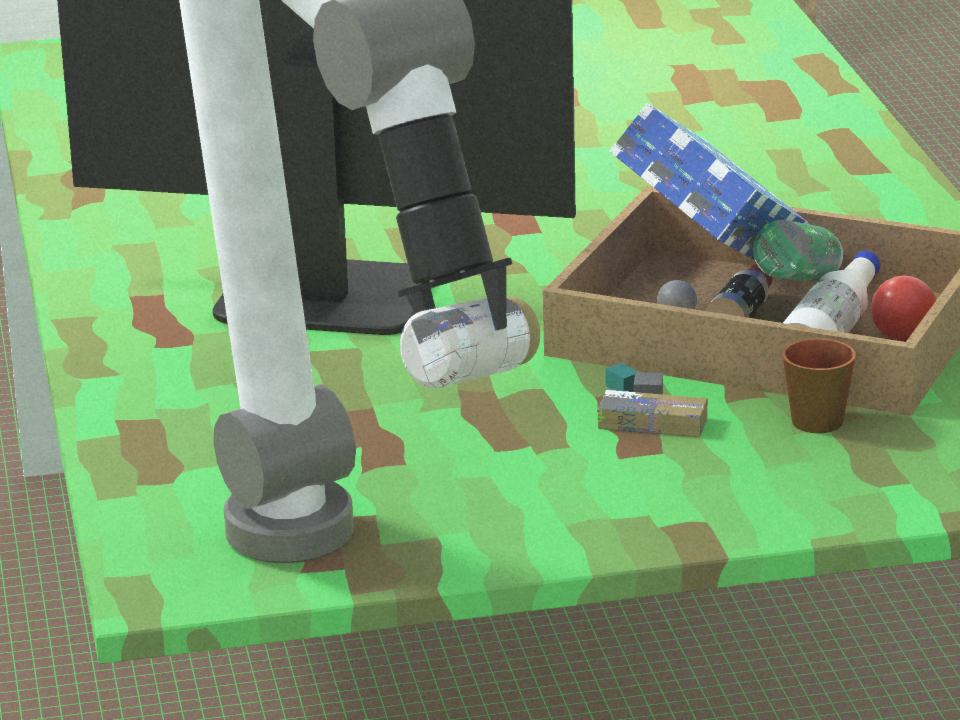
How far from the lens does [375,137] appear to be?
3.476 metres

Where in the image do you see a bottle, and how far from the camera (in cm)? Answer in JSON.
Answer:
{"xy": [742, 293], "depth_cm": 345.3}

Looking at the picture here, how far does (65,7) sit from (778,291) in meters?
0.828

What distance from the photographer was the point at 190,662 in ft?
13.605

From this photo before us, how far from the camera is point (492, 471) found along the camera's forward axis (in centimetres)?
319.6

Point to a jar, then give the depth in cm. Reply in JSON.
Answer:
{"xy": [797, 251], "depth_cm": 336.6}

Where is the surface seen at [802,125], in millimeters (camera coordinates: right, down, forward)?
(395, -287, 3999)

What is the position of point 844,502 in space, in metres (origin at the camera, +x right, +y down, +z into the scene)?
(0.348, 0.136, 3.119)

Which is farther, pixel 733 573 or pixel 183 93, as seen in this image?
pixel 183 93

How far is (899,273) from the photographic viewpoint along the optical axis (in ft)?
11.637

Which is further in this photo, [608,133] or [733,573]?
[608,133]

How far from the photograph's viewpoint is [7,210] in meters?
4.445

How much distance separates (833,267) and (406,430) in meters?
0.517

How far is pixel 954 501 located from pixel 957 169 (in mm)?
2503

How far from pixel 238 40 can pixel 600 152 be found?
1.097m

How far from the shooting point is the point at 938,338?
3.335m

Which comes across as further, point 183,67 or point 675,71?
point 675,71

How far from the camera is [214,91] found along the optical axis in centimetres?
291.5

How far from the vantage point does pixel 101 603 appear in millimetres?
2983
